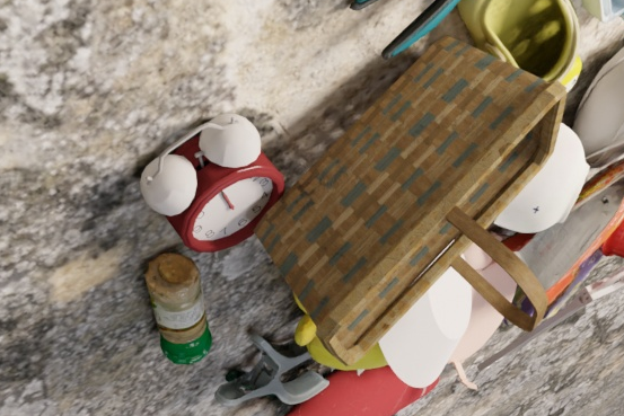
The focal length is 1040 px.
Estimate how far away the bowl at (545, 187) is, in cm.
97.2
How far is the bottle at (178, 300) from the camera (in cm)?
80.6
